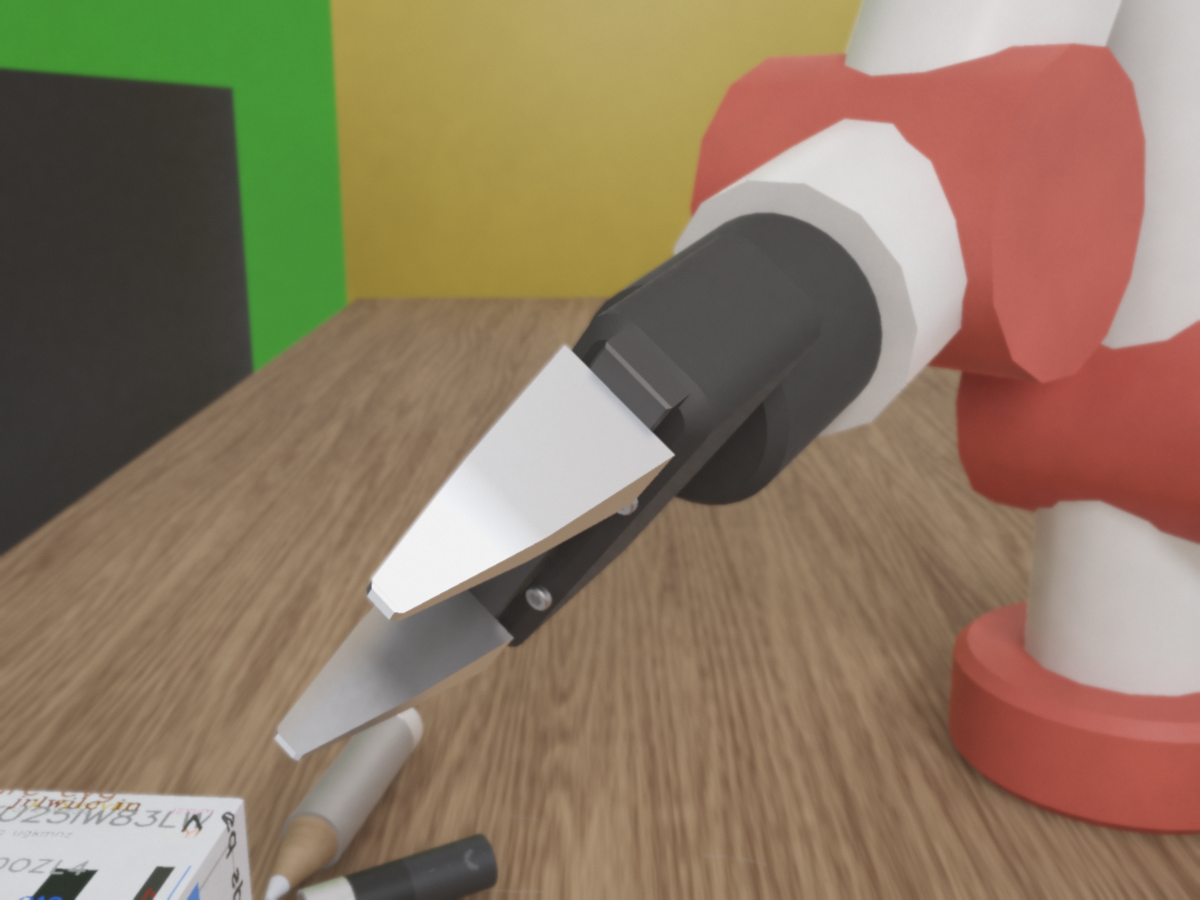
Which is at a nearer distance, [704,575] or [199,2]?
[704,575]

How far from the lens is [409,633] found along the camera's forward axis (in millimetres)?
217

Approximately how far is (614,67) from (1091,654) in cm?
113.0

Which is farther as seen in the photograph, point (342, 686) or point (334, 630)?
point (334, 630)

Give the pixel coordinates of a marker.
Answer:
(342, 800)

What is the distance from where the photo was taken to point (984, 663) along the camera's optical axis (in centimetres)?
39.0

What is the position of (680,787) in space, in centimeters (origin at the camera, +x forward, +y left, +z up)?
(38.6, -2.5, -10.3)

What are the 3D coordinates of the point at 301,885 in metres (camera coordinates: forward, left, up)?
(0.338, 0.080, -0.117)

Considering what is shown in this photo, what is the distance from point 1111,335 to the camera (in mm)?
348

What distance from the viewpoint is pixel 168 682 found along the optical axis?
46.0 cm

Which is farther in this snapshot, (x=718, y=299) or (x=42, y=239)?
(x=42, y=239)

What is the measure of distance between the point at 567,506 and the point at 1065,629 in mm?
253

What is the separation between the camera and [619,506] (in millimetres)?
188

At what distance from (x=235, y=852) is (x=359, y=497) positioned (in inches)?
18.36

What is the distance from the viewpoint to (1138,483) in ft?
1.136

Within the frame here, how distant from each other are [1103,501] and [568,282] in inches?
44.11

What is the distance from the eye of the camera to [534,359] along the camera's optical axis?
1076 mm

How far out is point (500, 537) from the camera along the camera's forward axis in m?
0.170
